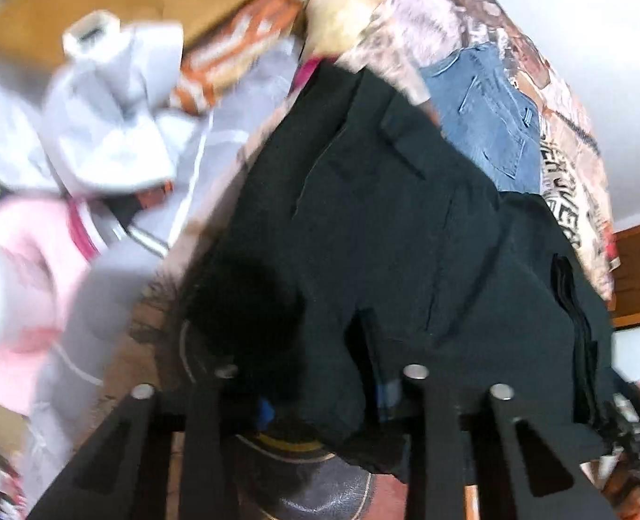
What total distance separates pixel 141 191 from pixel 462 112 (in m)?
0.325

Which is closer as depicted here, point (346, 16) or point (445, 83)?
point (346, 16)

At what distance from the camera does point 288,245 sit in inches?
4.23

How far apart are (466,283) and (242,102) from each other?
0.608ft

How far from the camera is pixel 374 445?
0.267 feet

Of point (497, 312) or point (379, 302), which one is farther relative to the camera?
point (497, 312)

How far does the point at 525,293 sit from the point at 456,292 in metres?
0.068

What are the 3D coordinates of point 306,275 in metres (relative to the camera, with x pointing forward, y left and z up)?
(0.107, 0.005, -0.006)

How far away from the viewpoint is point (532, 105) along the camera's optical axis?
34.2 centimetres

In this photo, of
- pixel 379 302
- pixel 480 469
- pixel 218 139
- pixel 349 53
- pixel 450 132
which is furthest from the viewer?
pixel 450 132

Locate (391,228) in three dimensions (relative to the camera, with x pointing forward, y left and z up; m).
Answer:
(0.139, -0.035, 0.015)

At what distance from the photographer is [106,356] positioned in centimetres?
10.5

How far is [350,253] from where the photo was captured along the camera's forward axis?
125mm

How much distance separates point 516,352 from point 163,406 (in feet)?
0.588

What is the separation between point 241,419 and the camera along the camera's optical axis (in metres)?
0.069

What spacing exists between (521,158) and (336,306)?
1.151 feet

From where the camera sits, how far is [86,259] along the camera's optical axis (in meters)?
0.147

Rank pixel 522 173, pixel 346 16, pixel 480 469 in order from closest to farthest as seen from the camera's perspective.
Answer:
pixel 480 469, pixel 346 16, pixel 522 173

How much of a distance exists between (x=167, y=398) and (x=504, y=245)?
218mm

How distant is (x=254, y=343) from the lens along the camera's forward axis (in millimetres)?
100

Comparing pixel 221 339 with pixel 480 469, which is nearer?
pixel 480 469

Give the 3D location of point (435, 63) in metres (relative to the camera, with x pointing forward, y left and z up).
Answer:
(0.268, -0.141, 0.234)

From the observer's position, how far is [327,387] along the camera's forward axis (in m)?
0.079
